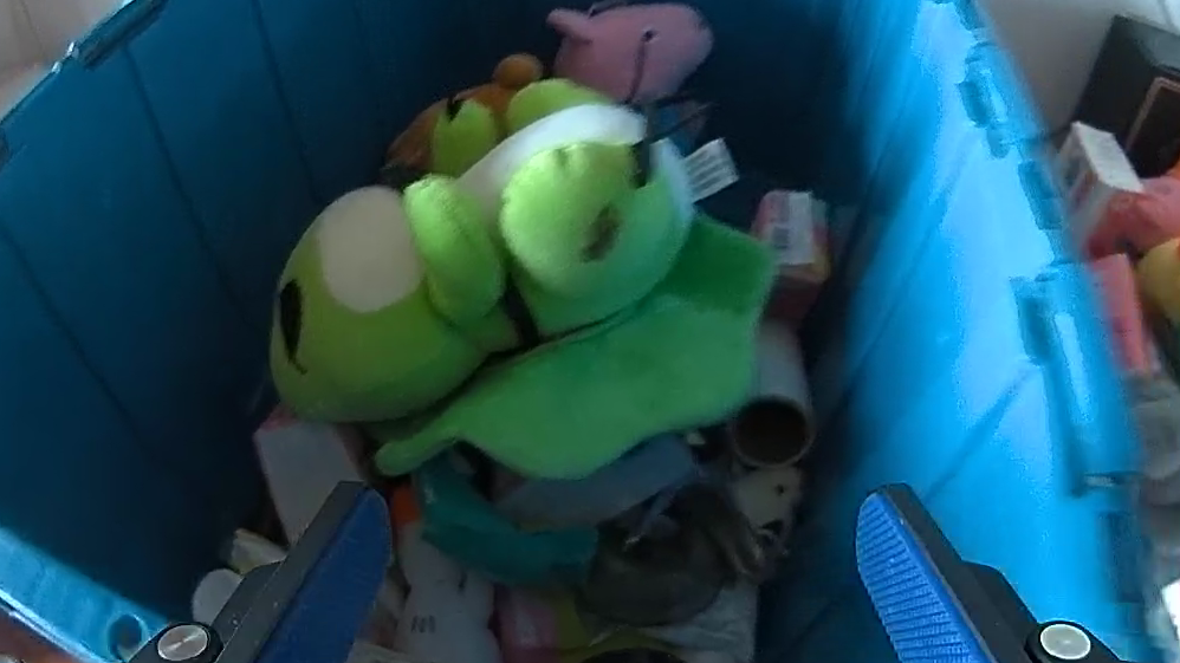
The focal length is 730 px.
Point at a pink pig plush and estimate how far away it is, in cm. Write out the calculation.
Pixel: (636, 54)
Endpoints: (557, 54), (707, 54)
Apparent span = 707 - 557 = 150 px
Real span ≈ 11.9 cm
Distance = focal length × real span / apparent span = 730 × 11.9 / 150 = 57.9 cm
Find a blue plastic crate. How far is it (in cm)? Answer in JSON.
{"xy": [38, 381], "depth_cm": 24.2}
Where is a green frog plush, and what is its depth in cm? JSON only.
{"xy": [570, 220], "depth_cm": 26.7}
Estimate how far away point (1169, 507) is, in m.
0.388
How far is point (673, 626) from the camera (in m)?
0.339
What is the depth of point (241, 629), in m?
0.072
